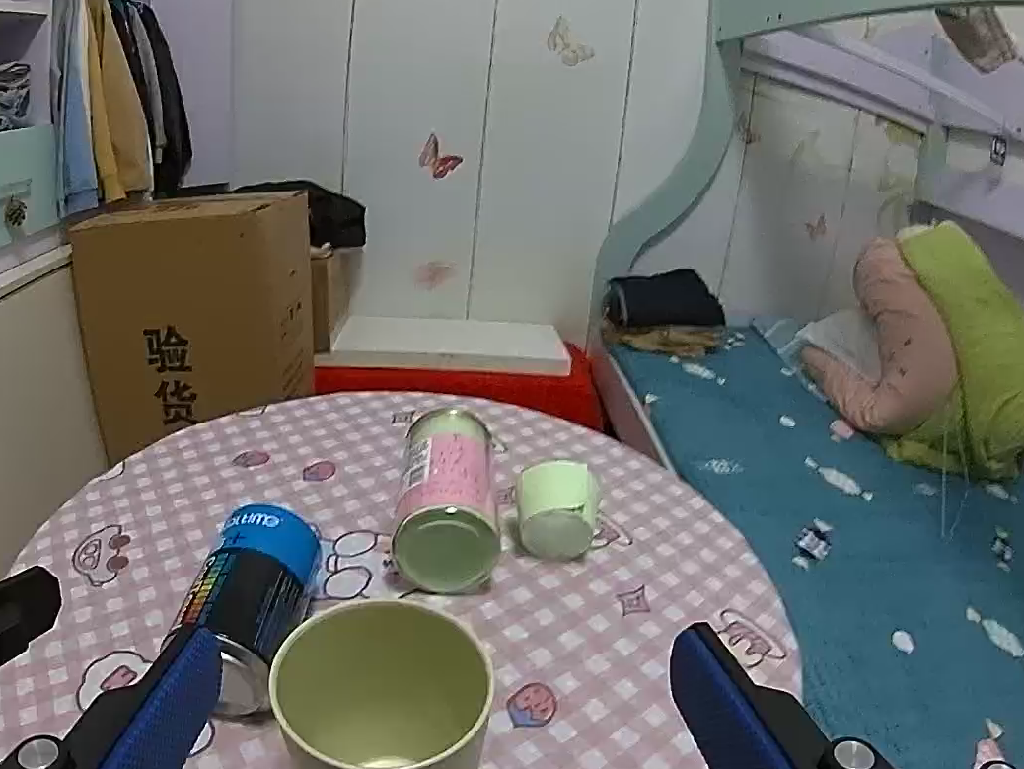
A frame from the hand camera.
width across the pale yellow-green cup at 556,492: 5 cm
estimated depth of the pale yellow-green cup at 556,492: 40 cm
